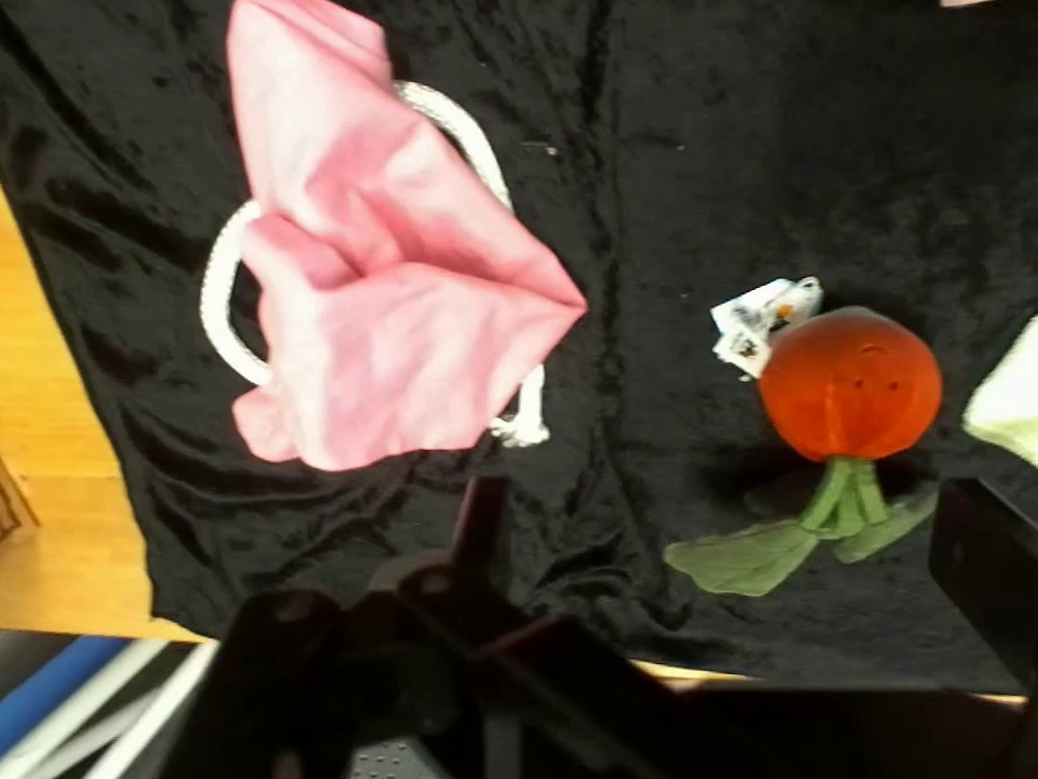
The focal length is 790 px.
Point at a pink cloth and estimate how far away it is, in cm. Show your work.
Location: (420, 306)
Endpoints: (243, 236), (526, 231)
Apparent size = sqrt((526 - 243)^2 + (236 - 231)^2) = 283 px
Physical size ≈ 13.5 cm
Distance = focal length * physical size / apparent size = 790 * 13.5 / 283 = 37.7 cm
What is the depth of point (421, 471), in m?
0.505
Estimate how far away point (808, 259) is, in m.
0.406
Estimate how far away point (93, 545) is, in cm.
58.6
